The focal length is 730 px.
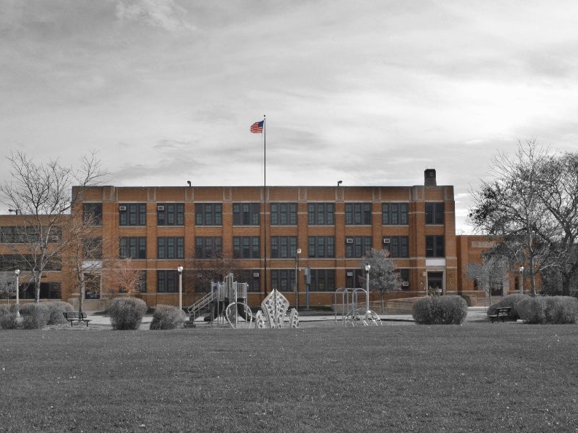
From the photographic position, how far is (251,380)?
46.6ft

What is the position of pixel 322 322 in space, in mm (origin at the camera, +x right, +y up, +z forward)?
(1918, -6112, 41832)

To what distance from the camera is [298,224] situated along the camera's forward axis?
69.7 m

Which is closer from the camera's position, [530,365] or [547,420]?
[547,420]

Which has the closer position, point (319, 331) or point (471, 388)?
point (471, 388)

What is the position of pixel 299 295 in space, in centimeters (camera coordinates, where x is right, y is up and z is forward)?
(95, -747, 6844)

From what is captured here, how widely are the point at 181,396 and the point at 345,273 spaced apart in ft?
188

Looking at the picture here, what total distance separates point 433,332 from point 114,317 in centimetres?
1459

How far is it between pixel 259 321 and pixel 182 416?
22644 mm

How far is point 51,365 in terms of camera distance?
16.2 meters

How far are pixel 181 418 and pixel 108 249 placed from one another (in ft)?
187

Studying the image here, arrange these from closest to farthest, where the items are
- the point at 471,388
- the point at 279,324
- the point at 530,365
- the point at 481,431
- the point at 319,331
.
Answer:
the point at 481,431, the point at 471,388, the point at 530,365, the point at 319,331, the point at 279,324

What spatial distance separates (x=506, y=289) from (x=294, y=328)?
51.4m

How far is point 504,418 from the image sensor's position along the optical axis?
37.7ft

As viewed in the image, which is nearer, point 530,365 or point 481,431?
point 481,431

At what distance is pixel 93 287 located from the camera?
64292 mm

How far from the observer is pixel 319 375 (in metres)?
14.7

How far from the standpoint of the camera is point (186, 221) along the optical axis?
2703 inches

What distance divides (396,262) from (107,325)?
35.9 meters

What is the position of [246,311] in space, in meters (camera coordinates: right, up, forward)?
(-2.23, -5.00, 38.29)

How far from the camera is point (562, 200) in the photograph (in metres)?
49.5

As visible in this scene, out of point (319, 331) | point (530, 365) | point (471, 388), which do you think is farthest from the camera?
point (319, 331)

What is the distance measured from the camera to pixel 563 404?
12379 millimetres
